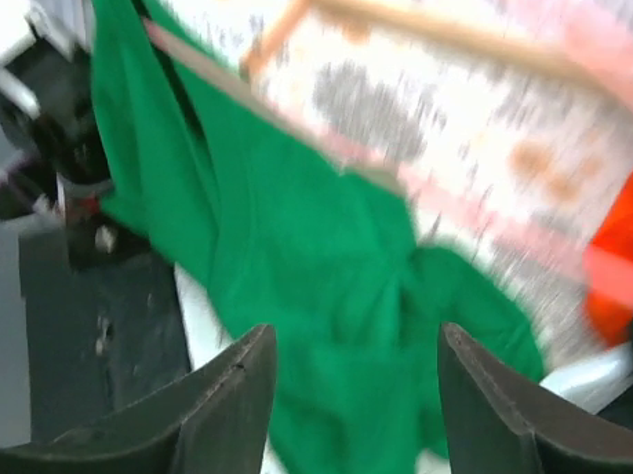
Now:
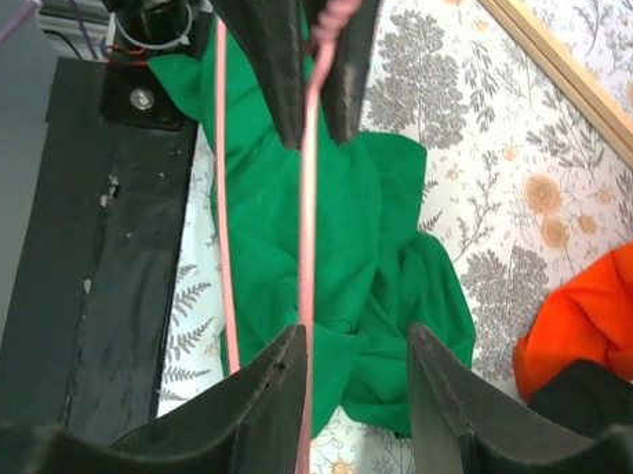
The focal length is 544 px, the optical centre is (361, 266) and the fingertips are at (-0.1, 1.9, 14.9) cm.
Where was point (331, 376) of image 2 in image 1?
[395, 415]
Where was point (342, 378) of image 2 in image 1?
[409, 415]
